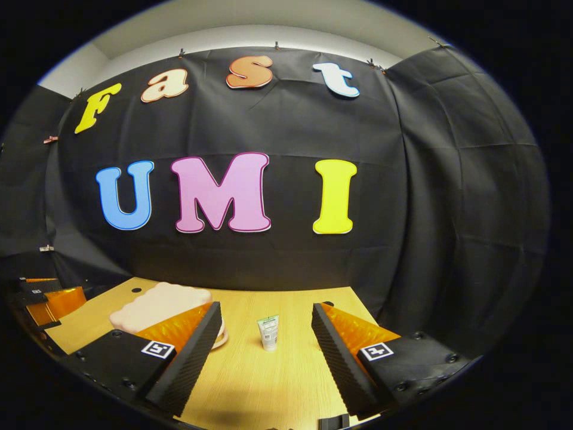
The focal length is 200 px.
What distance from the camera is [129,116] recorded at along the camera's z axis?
0.51 meters

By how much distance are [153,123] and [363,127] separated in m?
0.87

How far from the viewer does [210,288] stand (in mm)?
729

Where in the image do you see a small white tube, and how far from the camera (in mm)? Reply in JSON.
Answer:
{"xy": [268, 332], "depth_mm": 379}

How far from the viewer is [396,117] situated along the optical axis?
69.7 cm

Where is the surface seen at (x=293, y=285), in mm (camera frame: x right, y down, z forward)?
(35, 339, 761)

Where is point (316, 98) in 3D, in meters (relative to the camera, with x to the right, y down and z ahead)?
(0.136, -0.539, 0.646)

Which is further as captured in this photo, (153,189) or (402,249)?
(402,249)

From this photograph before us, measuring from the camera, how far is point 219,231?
2.206 feet

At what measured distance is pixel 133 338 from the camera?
0.05m

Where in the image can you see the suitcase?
[160,306]

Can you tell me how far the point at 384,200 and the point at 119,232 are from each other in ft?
3.86

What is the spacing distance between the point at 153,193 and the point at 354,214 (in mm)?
795

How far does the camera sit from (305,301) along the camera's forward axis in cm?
67.7

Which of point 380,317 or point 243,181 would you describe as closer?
point 243,181

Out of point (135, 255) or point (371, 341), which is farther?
point (135, 255)

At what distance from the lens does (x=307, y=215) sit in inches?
27.47

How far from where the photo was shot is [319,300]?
0.68 m

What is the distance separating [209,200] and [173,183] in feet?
0.53
